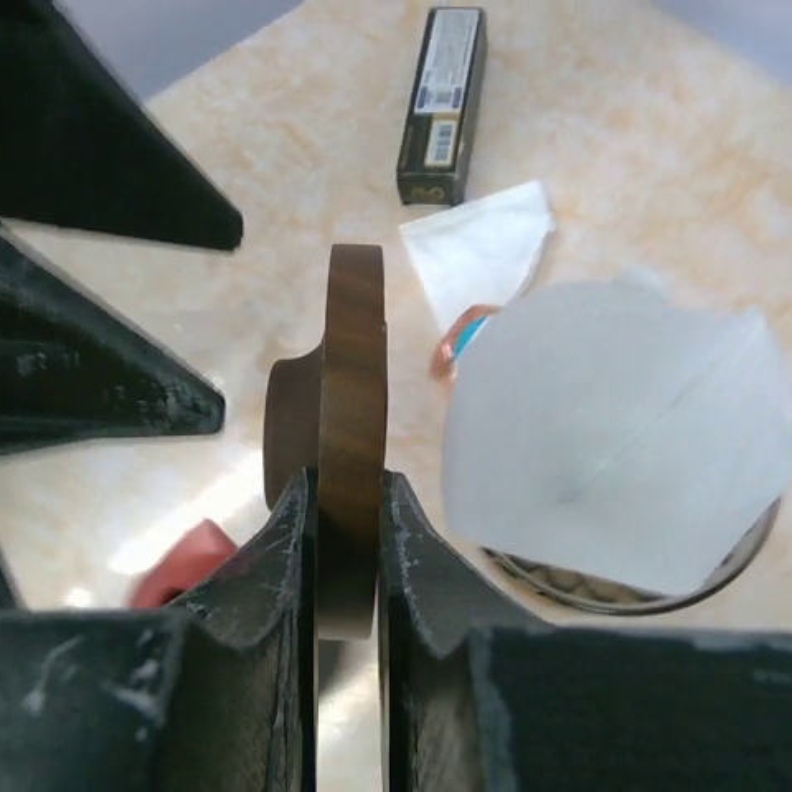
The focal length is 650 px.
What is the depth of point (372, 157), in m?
0.554
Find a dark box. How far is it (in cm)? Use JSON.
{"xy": [441, 103], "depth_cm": 51.1}
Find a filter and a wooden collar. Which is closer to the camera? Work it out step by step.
Filter: at (619, 429), depth ~ 19.3 cm
Wooden collar: at (352, 380), depth ~ 12.3 cm
Comparison: 12.3 < 19.3
Closer: wooden collar
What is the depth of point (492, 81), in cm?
56.7
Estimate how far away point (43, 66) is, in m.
0.171
